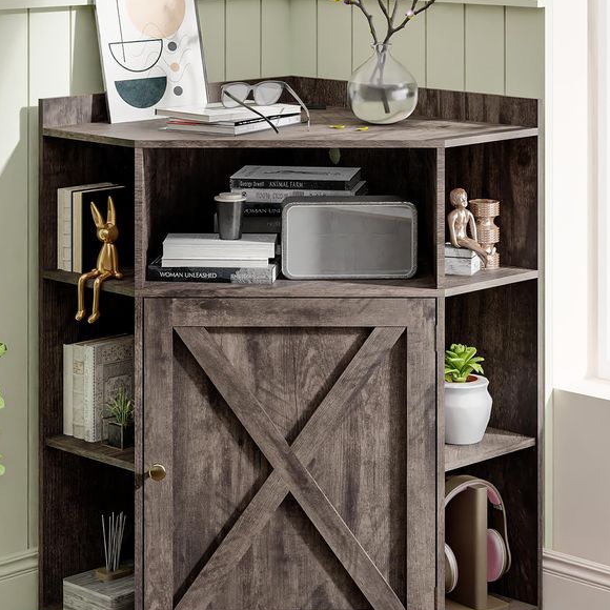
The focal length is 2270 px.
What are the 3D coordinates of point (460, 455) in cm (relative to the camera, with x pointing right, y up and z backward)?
(34, -33, -504)

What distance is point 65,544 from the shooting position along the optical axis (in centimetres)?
540

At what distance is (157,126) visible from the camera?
199 inches

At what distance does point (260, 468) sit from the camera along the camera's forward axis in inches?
191

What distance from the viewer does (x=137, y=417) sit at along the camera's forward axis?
4.80 m

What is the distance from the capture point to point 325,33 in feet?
18.8

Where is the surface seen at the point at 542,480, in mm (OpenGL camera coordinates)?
(550, -406, -5270)

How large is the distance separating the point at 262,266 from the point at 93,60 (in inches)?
30.1

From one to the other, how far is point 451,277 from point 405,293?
26cm

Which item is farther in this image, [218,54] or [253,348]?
[218,54]

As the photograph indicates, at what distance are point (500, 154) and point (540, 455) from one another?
2.30ft

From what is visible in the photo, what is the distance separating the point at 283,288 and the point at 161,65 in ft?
2.70

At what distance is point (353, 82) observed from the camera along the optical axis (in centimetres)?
506

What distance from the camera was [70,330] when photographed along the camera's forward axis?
5.27 meters

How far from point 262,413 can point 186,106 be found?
2.92ft

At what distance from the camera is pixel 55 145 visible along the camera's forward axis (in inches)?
201

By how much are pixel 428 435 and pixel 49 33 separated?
1.23m

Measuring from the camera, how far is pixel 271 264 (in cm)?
483

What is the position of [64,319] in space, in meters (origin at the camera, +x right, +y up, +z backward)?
(-0.55, -0.03, -5.24)
